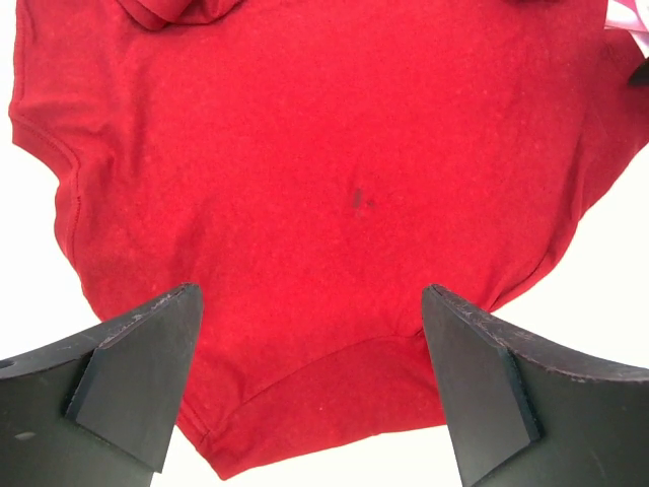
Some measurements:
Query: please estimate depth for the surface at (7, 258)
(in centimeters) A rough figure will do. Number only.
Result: 31
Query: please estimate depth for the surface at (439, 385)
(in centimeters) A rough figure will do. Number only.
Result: 13
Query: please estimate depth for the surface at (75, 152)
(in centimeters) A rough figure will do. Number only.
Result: 32
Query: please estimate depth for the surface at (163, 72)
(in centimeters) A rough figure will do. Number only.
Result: 35
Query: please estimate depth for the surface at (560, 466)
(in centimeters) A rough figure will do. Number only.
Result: 7
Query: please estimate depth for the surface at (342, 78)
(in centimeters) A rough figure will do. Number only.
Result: 37
